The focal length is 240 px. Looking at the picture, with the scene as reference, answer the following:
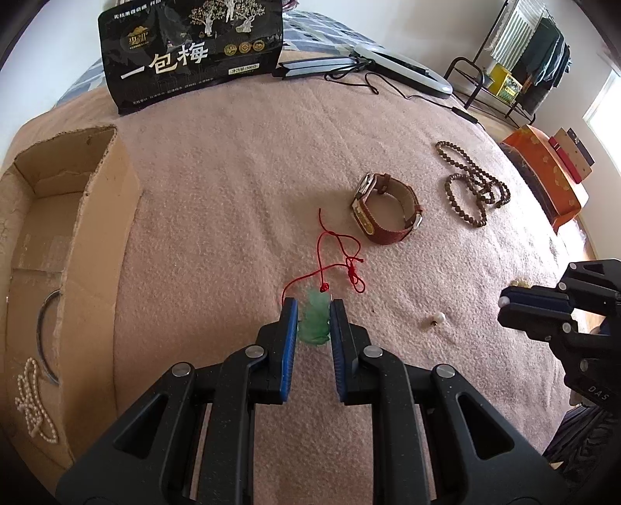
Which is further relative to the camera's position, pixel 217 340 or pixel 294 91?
pixel 294 91

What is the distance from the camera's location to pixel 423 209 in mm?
201

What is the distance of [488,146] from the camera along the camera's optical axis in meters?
0.331

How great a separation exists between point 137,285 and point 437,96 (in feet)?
1.847

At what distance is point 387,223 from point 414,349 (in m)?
0.098

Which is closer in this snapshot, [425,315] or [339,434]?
[339,434]

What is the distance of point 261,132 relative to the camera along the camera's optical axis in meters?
0.206

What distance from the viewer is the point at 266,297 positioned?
13.7 cm

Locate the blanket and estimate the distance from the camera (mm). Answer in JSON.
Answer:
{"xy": [233, 187], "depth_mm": 170}

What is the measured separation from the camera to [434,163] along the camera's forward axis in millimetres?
240

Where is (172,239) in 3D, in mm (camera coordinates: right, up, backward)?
(-93, 4, -141)

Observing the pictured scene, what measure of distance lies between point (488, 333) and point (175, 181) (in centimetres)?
28.9

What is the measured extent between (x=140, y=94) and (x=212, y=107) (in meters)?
0.103

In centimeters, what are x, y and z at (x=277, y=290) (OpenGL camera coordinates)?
(-2.0, -2.7, -14.0)

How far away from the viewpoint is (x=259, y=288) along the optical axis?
0.139 metres

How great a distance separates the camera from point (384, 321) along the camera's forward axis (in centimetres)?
14.4

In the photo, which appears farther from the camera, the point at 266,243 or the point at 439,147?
the point at 439,147

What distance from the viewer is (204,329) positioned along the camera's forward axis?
120mm
